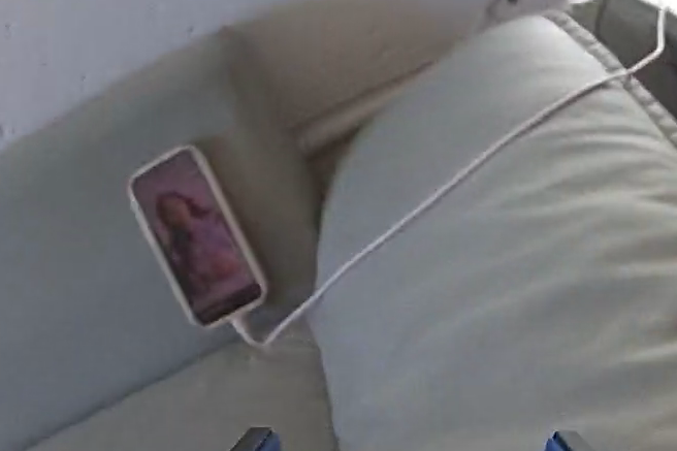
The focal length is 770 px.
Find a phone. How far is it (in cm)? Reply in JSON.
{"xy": [188, 222], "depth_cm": 69.1}
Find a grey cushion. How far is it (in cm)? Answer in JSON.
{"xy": [17, 305], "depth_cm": 71.3}
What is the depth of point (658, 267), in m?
0.426
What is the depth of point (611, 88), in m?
0.591
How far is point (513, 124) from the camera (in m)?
0.580
